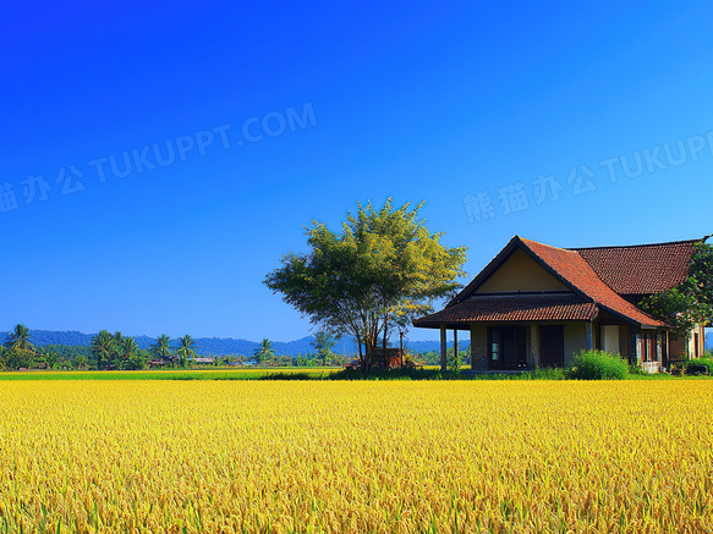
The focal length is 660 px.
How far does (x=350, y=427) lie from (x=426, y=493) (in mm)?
3184

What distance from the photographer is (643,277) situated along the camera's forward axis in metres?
32.9

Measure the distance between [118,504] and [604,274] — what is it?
34162mm

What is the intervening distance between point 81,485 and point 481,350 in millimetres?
27552

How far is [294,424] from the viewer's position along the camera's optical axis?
6.87 m

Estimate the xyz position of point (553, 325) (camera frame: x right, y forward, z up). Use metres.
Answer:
(8.85, 29.40, -2.64)

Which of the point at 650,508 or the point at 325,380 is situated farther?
the point at 325,380

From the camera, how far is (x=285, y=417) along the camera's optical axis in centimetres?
787

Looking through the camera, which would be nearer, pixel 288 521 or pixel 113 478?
pixel 288 521

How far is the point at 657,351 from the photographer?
104 feet

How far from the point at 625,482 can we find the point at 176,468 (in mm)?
2735

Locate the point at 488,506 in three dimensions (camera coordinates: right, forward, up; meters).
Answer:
(0.61, 3.05, -1.11)

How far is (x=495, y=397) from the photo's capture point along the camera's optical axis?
1101cm

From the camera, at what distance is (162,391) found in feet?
51.8

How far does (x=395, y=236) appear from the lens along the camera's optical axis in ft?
107

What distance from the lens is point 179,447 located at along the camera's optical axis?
5265 mm

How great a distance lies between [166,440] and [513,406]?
501cm

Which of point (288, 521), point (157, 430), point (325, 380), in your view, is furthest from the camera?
point (325, 380)

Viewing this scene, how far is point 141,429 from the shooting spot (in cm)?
670

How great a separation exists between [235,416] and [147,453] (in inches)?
129

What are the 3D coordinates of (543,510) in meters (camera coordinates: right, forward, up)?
(0.87, 3.03, -1.13)

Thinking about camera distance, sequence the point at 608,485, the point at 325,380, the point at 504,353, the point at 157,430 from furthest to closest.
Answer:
the point at 504,353 → the point at 325,380 → the point at 157,430 → the point at 608,485

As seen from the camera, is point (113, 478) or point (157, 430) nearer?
point (113, 478)
